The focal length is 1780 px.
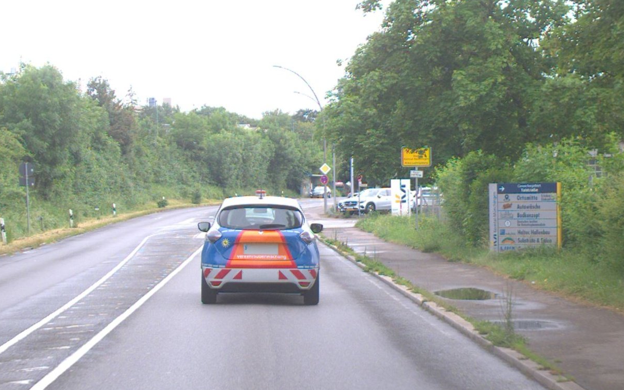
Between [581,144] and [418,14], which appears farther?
[418,14]

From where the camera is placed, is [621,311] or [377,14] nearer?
[621,311]

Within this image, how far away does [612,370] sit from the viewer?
1498 cm

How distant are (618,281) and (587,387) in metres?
12.4

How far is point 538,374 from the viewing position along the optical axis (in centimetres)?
1556

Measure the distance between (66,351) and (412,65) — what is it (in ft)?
89.2

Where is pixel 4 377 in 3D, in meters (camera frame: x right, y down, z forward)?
(-2.56, 1.51, 14.79)

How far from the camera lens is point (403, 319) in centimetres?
2207

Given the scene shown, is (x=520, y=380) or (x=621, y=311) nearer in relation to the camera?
(x=520, y=380)

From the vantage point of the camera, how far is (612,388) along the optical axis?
13.7 metres

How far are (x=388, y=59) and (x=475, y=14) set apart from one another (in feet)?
9.21

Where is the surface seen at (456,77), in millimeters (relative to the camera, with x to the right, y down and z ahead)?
(3648, -2946, 44948)

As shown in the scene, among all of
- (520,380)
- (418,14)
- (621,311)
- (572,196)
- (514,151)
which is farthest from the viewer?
(514,151)

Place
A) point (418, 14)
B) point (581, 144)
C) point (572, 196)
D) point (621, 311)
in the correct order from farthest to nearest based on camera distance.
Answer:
point (418, 14) → point (581, 144) → point (572, 196) → point (621, 311)

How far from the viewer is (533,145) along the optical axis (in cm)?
4340

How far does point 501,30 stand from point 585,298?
17.2m

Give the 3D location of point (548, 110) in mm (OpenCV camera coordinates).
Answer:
(5442, -1922, 41010)

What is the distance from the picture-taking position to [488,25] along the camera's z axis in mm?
41293

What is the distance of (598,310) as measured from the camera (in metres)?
22.3

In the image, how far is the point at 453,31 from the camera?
42.4m

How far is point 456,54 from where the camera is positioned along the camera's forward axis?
44466 millimetres

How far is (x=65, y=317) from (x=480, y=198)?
93.0ft

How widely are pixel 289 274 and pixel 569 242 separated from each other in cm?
1224
